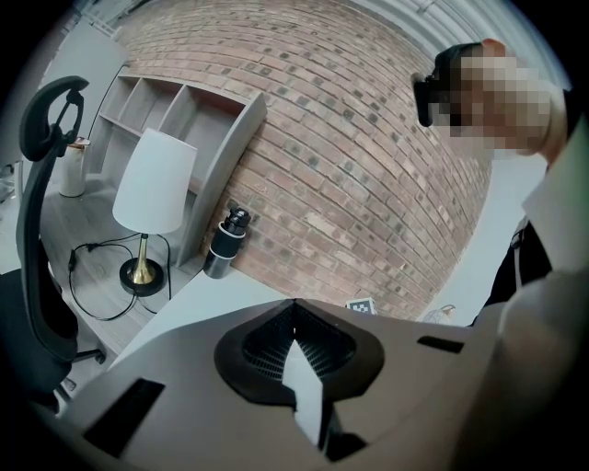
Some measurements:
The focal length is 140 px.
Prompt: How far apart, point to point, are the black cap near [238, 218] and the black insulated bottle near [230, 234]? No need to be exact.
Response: 5 centimetres.

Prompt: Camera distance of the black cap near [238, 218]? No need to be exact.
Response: 39 centimetres.

